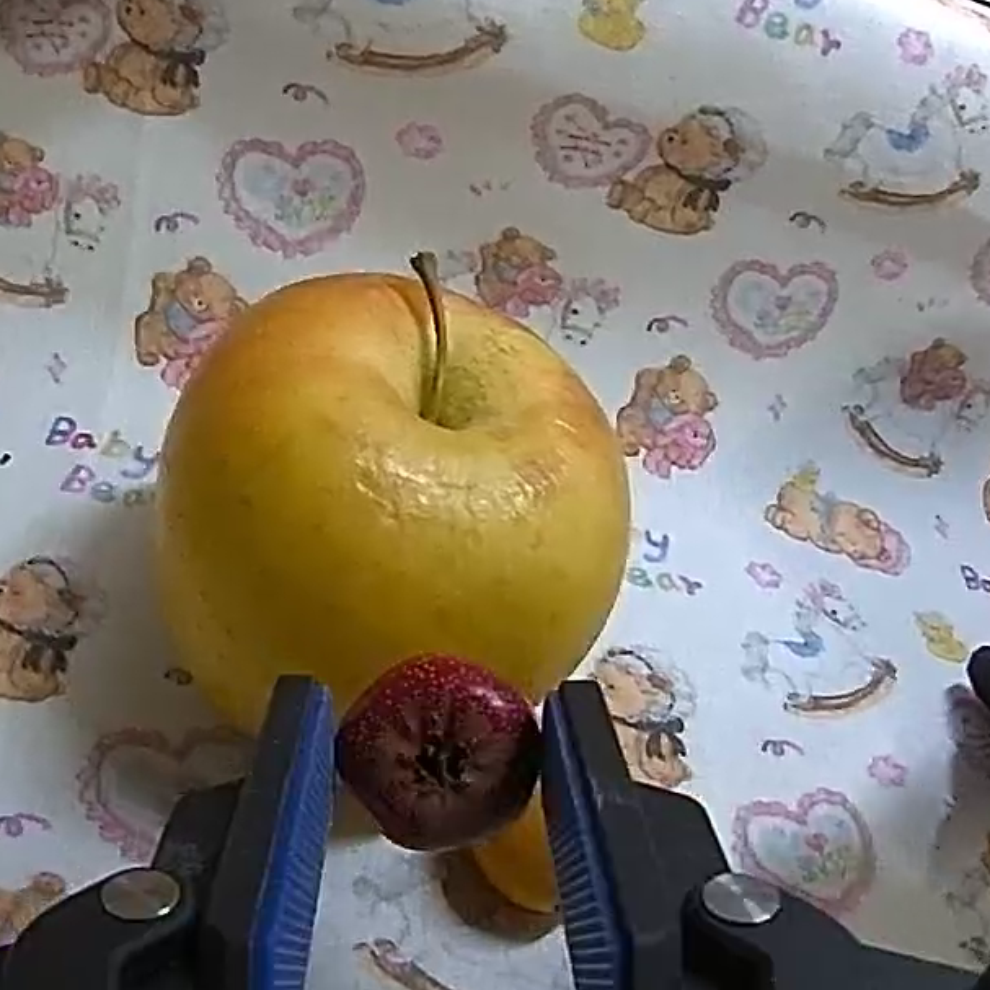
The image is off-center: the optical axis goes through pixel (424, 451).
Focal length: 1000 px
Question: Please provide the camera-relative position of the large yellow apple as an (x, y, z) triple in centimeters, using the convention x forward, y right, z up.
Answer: (15.1, -0.4, -0.7)

